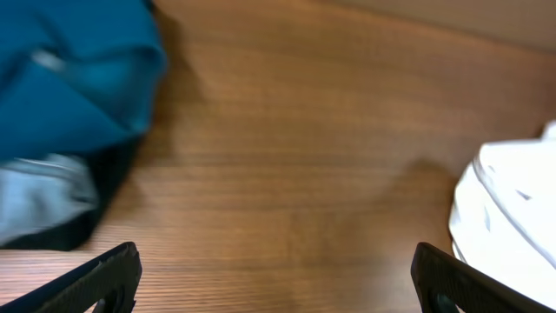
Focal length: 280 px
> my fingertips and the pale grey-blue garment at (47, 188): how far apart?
15.1 centimetres
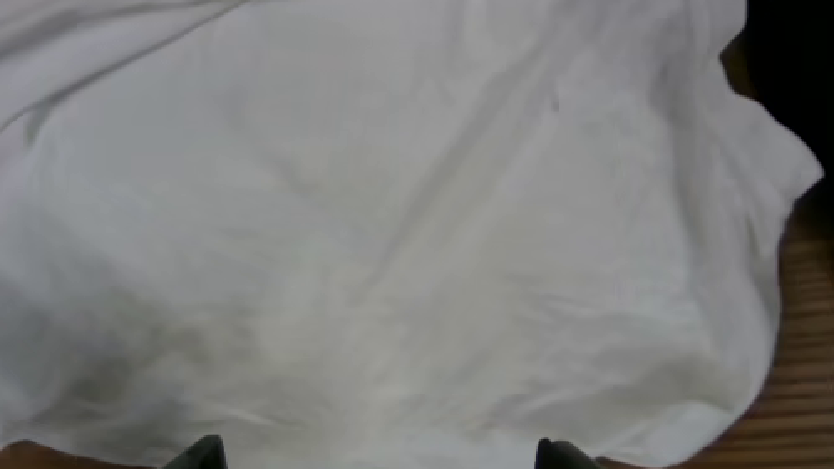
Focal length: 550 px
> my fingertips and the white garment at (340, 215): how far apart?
20.2 centimetres
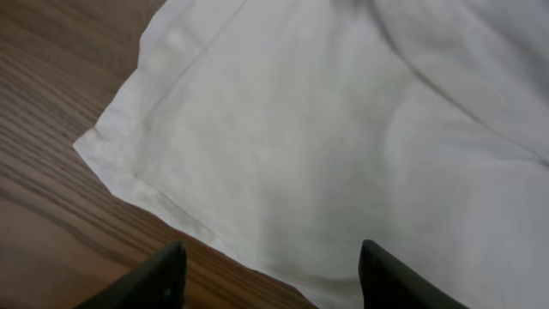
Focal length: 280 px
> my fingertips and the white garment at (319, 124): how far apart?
14.6 centimetres
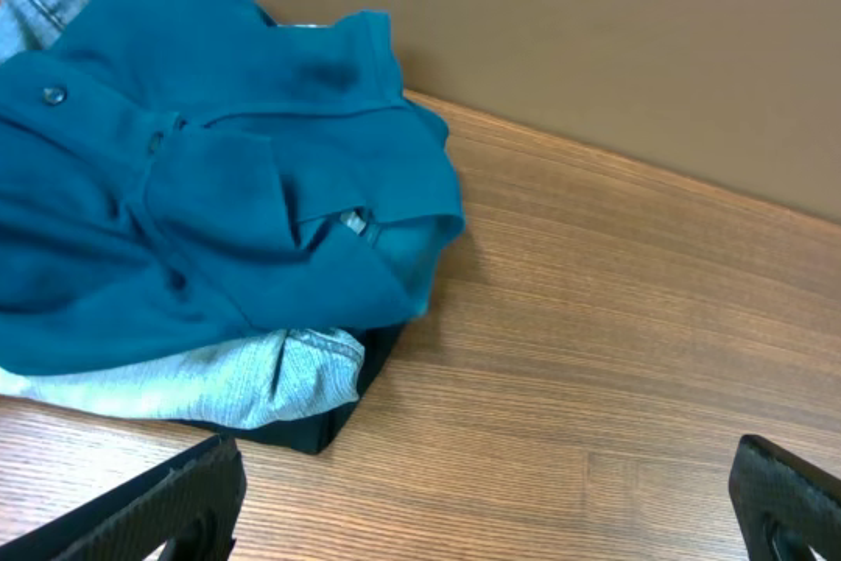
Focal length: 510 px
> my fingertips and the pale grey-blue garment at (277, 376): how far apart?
18.4 centimetres
